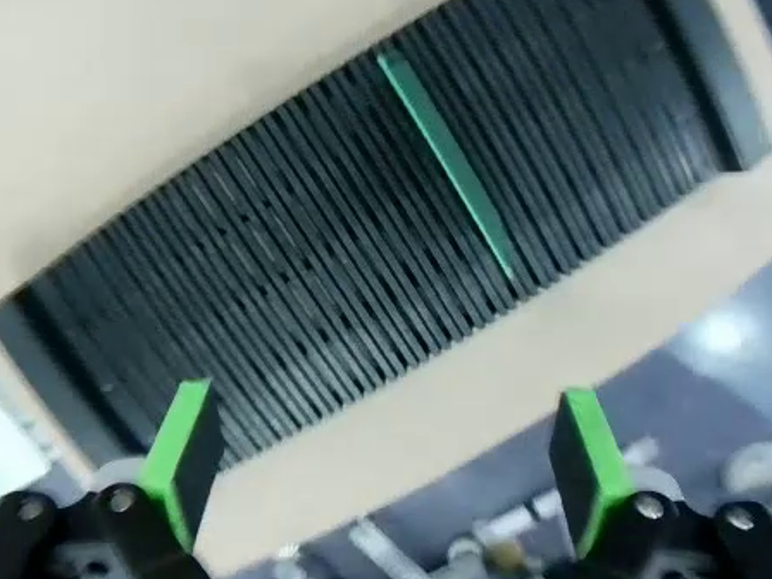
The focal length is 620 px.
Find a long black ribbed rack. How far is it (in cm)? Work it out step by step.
Location: (312, 259)
Endpoints: (307, 90), (460, 340)
Size in pixels = sqrt((460 - 307)^2 + (340 - 90)^2) = 293 px
Actual size: about 17.4 cm
Distance = focal length * actual size / size in pixels = 620 * 17.4 / 293 = 36.8 cm
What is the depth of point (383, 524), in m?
1.44
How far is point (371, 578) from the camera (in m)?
1.46
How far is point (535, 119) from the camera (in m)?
0.35
